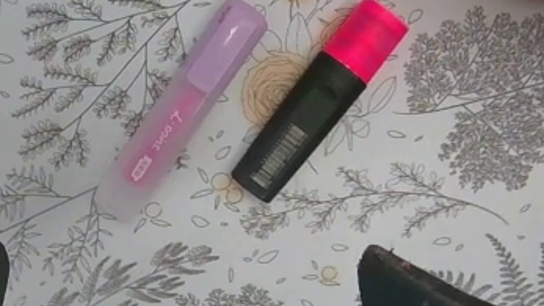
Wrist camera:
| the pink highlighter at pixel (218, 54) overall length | 12.2 cm |
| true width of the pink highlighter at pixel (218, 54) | 2.2 cm |
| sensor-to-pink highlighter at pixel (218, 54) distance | 28.6 cm |
